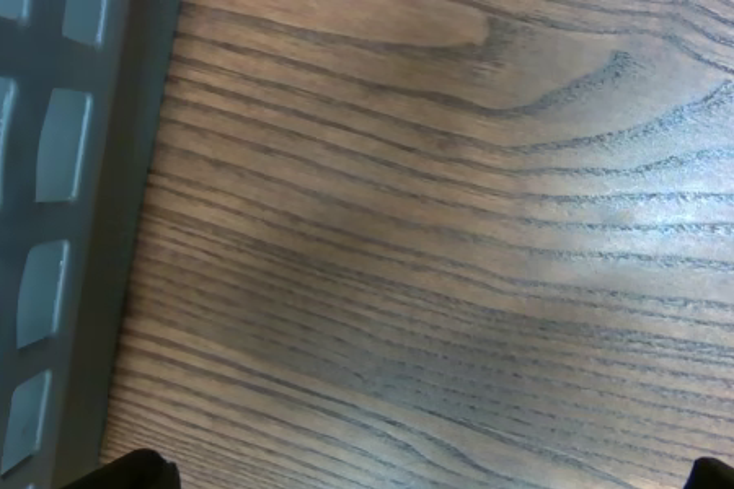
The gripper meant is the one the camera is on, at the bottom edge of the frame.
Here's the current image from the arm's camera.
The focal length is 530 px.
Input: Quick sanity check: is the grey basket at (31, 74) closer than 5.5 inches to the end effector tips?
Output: Yes
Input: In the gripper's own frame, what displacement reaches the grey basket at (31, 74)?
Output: 3.0 inches left, then 2.6 inches up, then 1.6 inches forward
